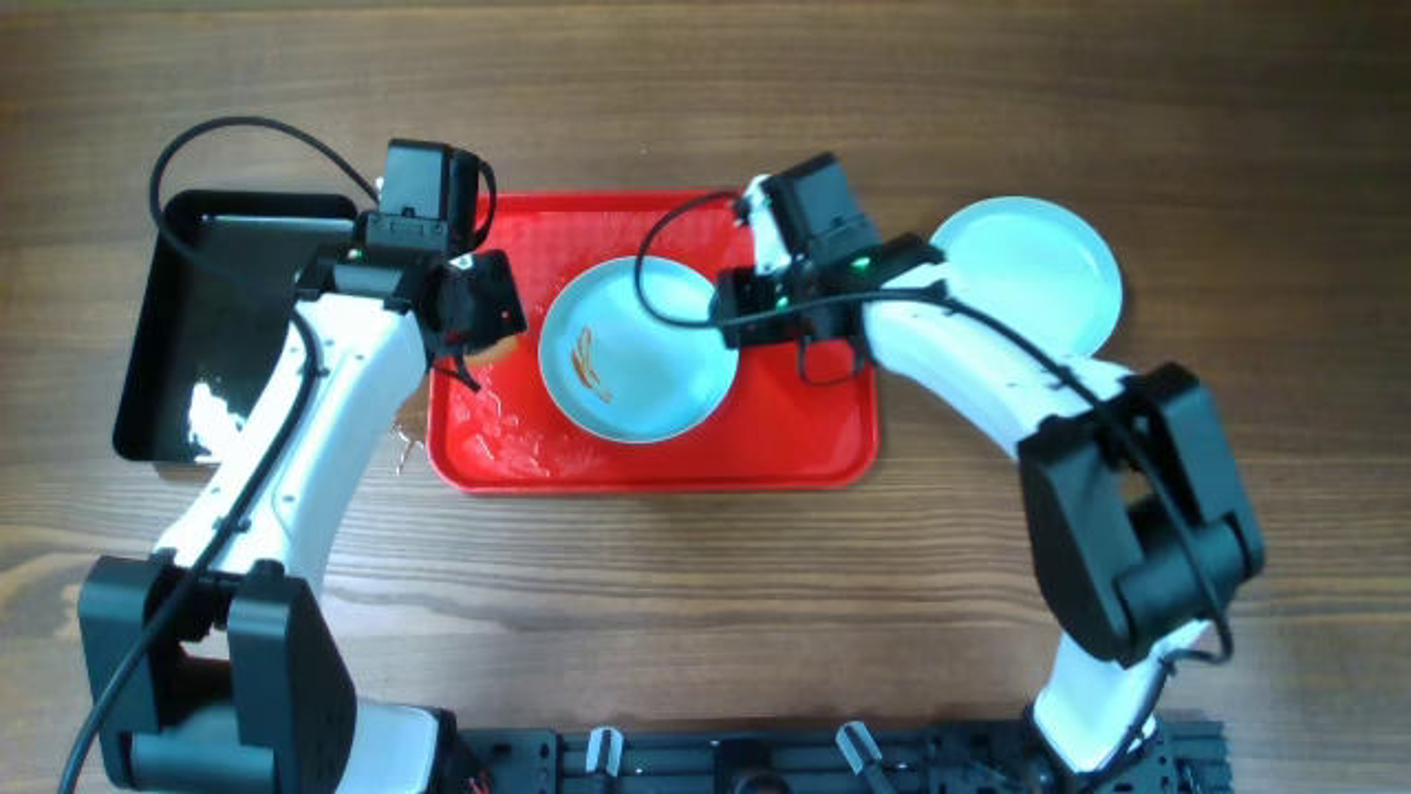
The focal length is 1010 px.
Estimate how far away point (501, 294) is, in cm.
74.7
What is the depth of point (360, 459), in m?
0.52
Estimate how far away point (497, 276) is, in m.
0.75
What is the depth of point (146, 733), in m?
0.43
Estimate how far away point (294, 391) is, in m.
0.49
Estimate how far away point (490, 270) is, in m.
0.75
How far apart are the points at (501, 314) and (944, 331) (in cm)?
33.6
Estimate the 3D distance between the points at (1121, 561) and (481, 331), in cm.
47.1
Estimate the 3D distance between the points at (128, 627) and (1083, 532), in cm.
41.7
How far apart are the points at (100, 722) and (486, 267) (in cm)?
40.6
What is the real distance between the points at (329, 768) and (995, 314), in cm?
41.7
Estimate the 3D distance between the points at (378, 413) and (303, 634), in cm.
14.6
